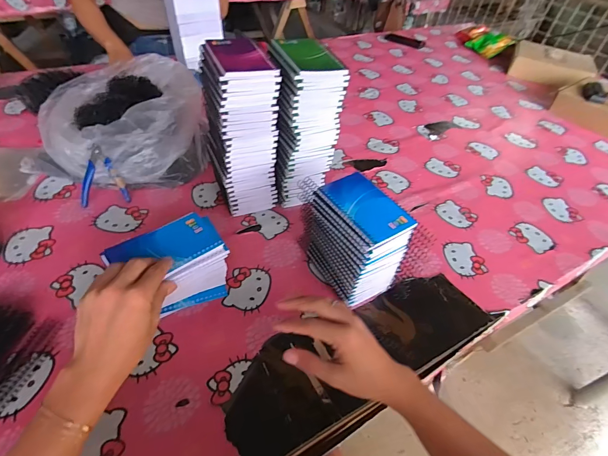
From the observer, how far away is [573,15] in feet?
4.880

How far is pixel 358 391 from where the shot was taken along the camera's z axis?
1.205ft

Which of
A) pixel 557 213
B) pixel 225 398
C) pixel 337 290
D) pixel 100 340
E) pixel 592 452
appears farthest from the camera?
pixel 592 452

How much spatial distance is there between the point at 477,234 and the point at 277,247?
411mm

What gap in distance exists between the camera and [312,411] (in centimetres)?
45.5

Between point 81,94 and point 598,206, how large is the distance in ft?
3.996

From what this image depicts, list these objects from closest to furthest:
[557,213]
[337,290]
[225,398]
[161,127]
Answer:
1. [225,398]
2. [337,290]
3. [161,127]
4. [557,213]

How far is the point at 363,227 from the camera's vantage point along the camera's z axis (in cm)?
46.8

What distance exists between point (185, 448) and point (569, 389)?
1.704m

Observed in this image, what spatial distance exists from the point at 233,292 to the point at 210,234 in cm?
12.7

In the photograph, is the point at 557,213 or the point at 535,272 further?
the point at 557,213

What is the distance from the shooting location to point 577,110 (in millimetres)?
1115

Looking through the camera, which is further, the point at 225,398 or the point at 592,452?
the point at 592,452

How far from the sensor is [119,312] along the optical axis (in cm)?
34.3

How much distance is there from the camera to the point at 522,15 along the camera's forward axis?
1.683 meters

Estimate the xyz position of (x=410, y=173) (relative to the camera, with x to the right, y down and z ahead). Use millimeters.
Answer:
(257, -131, 844)

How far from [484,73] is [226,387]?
1.447 meters

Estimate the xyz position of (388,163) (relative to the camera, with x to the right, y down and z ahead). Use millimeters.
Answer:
(210, -161, 863)

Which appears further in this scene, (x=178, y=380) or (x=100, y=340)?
(x=178, y=380)

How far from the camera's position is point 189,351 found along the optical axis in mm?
497

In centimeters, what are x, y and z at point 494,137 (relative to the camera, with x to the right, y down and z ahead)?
(55.4, -26.2, 101.1)

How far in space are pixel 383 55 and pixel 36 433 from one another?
4.922 ft

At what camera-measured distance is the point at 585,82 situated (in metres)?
1.130
